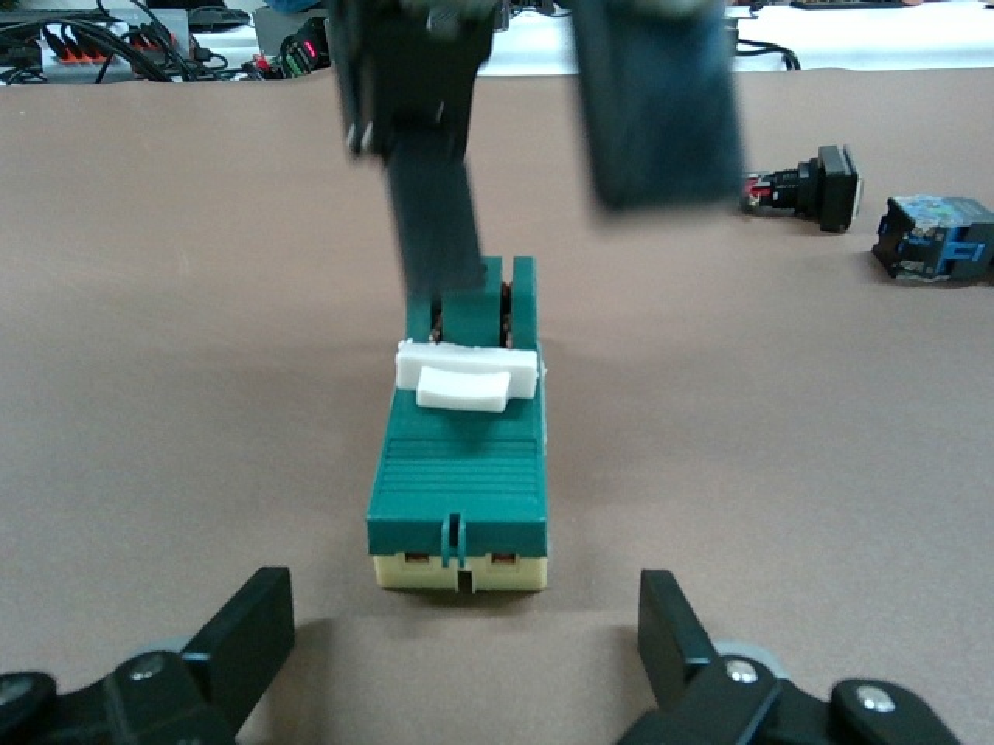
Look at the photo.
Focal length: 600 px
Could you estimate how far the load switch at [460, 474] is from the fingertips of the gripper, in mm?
The separation between the fingertips and the load switch at [460, 474] measures 40 mm.
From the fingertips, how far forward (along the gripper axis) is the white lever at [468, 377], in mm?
The gripper's remaining advance to be level with the white lever at [468, 377] is 6 mm.
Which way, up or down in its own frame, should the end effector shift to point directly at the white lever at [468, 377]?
In the tool frame, pointing straight at the white lever at [468, 377] requires the gripper to move up.
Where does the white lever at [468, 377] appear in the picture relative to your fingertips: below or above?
In the picture, the white lever at [468, 377] is above the fingertips.
